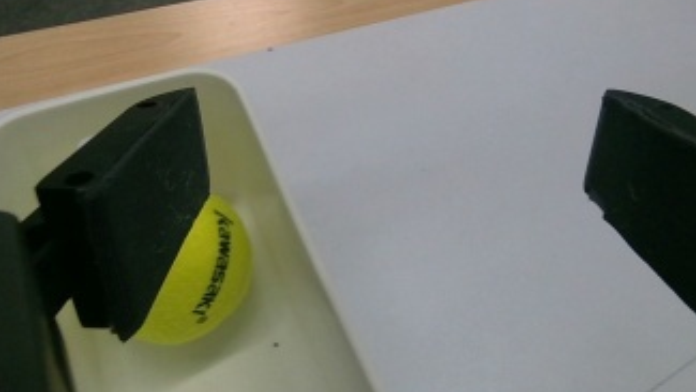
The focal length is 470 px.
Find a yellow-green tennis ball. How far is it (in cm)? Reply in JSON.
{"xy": [208, 277], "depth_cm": 18.6}
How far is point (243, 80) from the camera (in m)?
0.325
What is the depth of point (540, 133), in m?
0.327
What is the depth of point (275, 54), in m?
0.344
